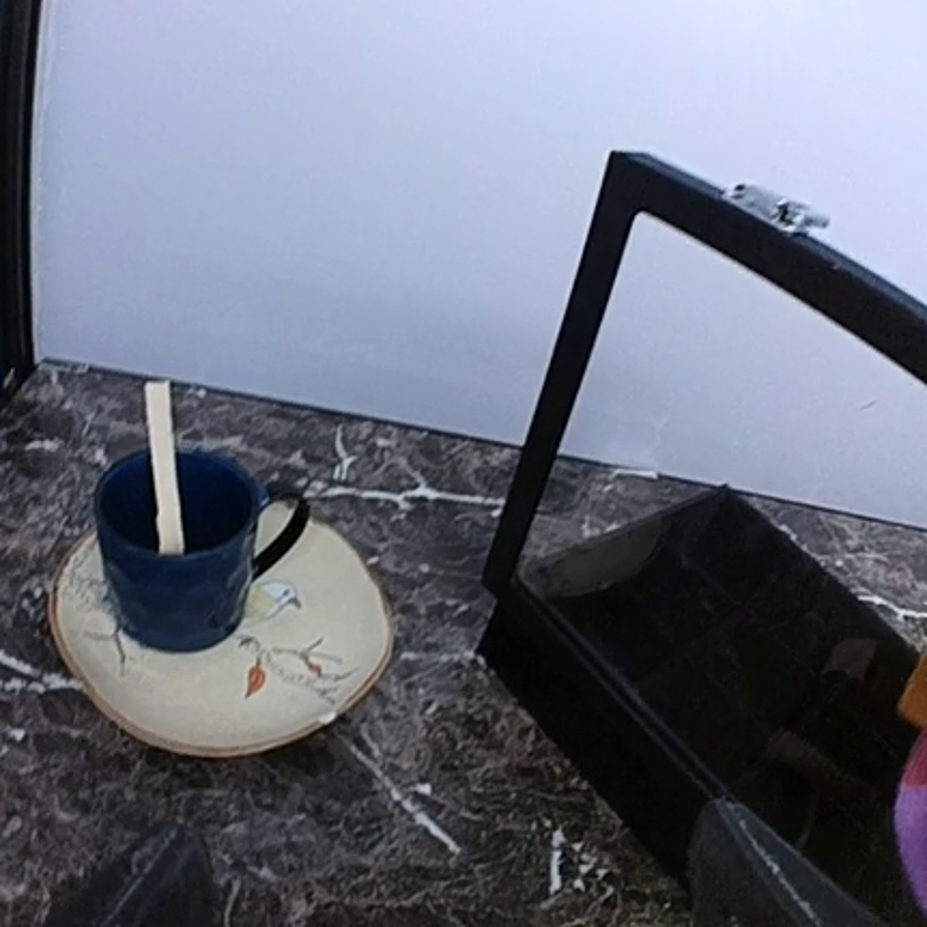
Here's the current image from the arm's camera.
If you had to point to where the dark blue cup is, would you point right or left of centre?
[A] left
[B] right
[A]
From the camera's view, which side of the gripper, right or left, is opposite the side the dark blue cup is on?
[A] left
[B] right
[B]
